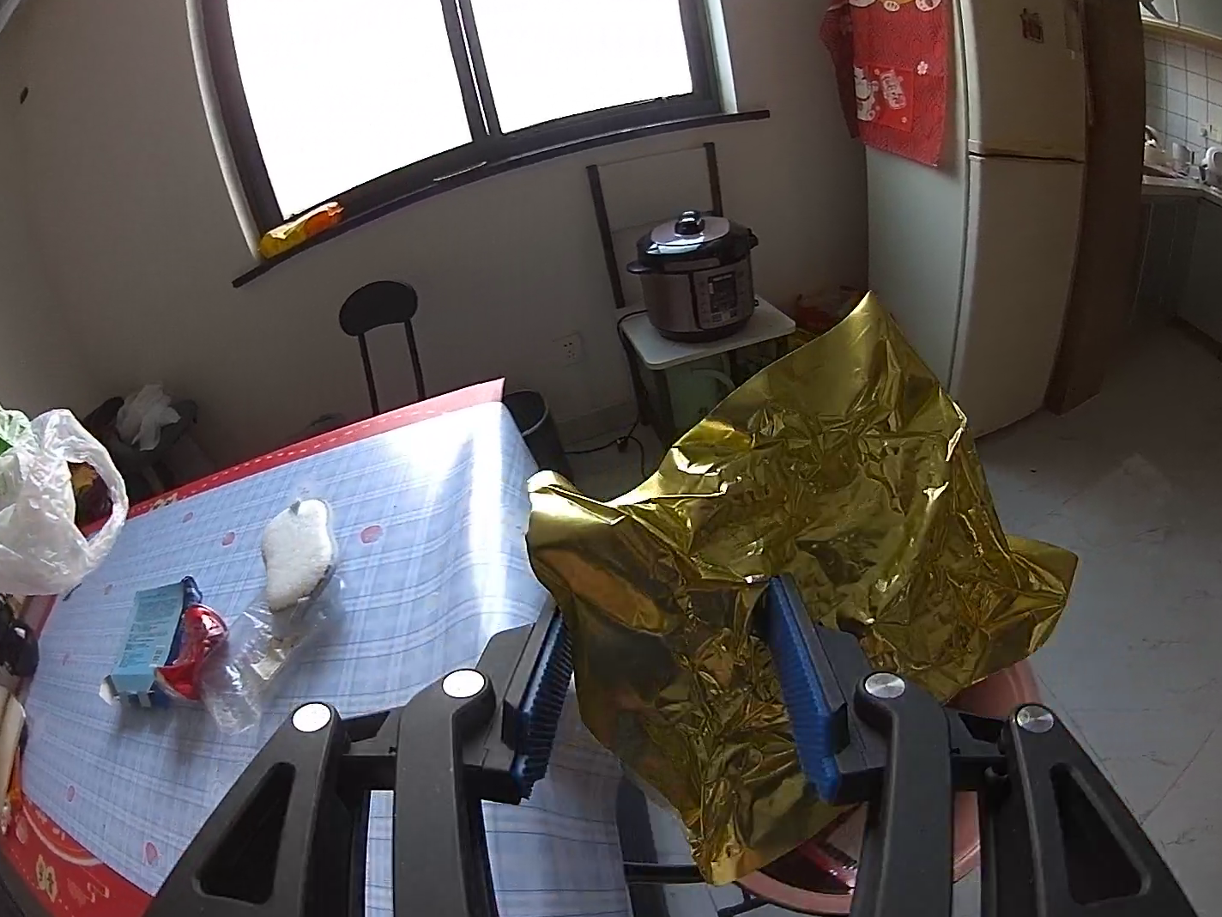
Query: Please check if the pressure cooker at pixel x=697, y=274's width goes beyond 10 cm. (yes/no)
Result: yes
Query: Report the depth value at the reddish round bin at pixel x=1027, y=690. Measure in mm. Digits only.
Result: 273
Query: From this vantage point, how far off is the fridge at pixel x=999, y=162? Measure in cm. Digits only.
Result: 90
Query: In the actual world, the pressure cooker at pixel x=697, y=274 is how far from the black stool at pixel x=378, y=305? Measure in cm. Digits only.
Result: 77
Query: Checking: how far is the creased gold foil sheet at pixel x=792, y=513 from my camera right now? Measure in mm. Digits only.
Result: 132
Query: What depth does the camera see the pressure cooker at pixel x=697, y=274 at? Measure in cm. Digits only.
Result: 112
